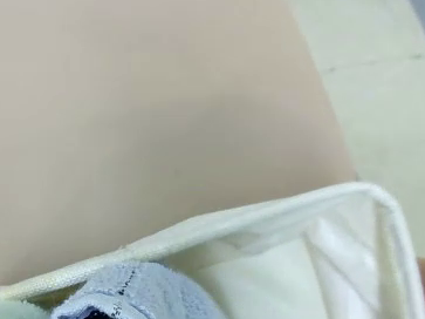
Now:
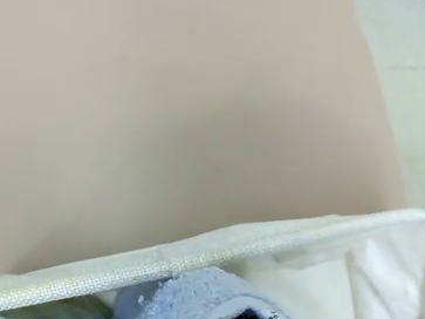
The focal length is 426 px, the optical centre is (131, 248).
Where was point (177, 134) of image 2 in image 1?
[138, 145]
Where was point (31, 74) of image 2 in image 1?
[1, 104]
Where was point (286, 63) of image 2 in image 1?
[232, 70]
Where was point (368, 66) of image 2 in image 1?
[309, 63]
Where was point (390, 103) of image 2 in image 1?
[353, 98]
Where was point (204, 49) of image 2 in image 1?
[156, 66]
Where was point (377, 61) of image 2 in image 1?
[336, 58]
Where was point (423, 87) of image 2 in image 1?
[383, 78]
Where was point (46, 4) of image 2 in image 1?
[9, 38]
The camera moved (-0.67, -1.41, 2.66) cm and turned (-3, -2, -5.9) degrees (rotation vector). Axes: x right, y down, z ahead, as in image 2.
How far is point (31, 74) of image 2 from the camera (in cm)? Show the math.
Match in image 1: (1, 104)
Lens distortion: too large to triangulate
Estimated depth ≈ 29.5 cm
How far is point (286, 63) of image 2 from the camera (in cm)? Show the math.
Match in image 1: (232, 70)
Lens distortion: too large to triangulate
Estimated depth ≈ 28.1 cm
